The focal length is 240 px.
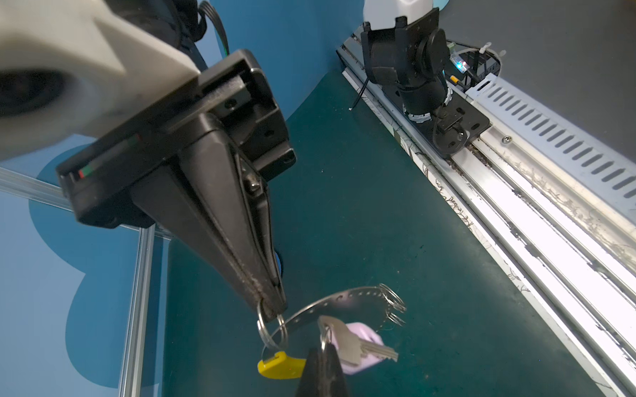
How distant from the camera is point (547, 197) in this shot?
266mm

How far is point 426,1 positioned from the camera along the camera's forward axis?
0.888 feet

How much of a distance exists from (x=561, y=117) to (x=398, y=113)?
0.209 m

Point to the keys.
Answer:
(349, 344)

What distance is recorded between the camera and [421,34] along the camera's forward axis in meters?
0.282

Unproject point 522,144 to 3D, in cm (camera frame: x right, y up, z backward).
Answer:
(25.3, 6.1, -30.2)

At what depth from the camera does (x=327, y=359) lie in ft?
0.261

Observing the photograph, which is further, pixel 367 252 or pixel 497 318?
pixel 367 252

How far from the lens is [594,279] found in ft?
0.731

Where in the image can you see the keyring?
(338, 297)

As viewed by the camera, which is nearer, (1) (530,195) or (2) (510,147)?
(1) (530,195)

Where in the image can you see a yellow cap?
(279, 366)

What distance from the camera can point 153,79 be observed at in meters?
0.096

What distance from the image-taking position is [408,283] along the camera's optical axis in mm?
314

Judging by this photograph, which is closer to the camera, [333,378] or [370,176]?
[333,378]

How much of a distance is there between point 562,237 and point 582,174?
2.71 inches

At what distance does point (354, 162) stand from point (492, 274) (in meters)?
0.265

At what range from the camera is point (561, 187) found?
0.869ft

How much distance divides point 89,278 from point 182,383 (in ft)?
1.075

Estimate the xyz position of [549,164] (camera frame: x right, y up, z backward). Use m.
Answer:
(0.267, 0.035, -0.279)
